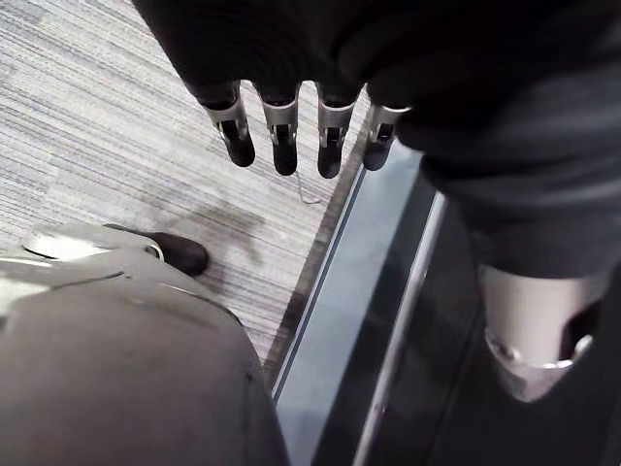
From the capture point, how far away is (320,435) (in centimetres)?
47.4

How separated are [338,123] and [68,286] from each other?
143mm

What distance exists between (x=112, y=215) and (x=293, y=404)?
17.07 inches

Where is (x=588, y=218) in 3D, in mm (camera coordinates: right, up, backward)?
(58, 5, -64)

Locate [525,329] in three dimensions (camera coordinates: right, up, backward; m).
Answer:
(0.063, -0.027, -0.091)

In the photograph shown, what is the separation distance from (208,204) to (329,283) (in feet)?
0.881

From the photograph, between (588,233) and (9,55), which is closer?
(588,233)

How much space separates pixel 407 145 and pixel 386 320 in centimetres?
46.6

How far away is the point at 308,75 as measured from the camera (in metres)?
0.083

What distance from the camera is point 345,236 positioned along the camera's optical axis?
19.19 inches

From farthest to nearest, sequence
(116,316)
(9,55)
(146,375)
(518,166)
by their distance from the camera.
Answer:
(9,55)
(116,316)
(146,375)
(518,166)

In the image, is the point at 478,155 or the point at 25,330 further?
the point at 25,330

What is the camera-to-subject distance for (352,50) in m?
0.063

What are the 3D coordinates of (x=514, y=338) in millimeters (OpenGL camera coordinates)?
(63, -31, -95)

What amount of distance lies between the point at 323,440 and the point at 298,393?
3.58 inches

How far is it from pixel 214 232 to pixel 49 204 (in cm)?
25.7

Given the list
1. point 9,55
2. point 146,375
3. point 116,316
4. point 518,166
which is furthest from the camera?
point 9,55

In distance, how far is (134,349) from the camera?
0.099m

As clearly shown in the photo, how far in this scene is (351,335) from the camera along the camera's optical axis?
490 mm

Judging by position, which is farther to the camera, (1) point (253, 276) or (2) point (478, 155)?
(1) point (253, 276)

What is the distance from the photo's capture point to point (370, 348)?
1.641 ft

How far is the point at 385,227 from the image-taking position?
0.510 metres

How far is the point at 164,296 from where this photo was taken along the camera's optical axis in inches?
6.14
